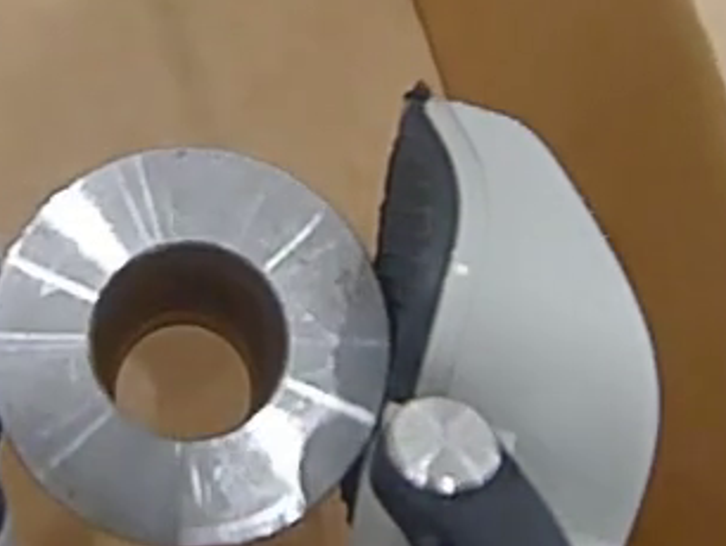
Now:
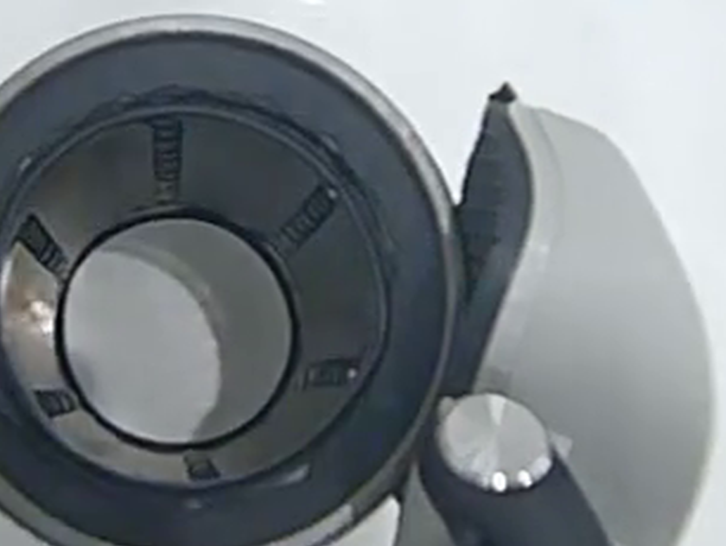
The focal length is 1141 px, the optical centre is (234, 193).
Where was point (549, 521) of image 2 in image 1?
on the gripper
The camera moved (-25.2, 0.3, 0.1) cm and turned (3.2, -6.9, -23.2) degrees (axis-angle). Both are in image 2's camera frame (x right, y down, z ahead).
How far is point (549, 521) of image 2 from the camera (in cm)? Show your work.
Match in image 1: it moves with the camera, so can't triangulate
Depth ≈ 8.4 cm
